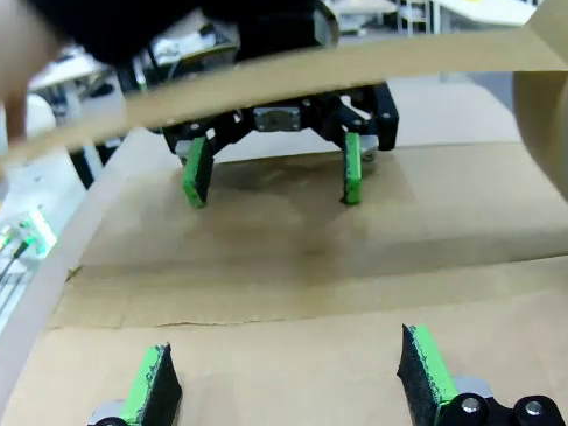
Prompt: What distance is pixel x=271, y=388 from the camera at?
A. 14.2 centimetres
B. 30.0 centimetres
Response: A. 14.2 centimetres

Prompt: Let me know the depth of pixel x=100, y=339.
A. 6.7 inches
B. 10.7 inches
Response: A. 6.7 inches

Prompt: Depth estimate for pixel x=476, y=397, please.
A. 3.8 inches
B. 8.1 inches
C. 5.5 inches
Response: A. 3.8 inches

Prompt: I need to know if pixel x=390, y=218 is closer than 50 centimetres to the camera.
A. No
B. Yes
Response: B. Yes

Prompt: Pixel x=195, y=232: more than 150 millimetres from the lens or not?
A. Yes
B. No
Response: A. Yes

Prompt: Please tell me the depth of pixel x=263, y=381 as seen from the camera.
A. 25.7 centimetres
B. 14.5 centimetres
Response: B. 14.5 centimetres

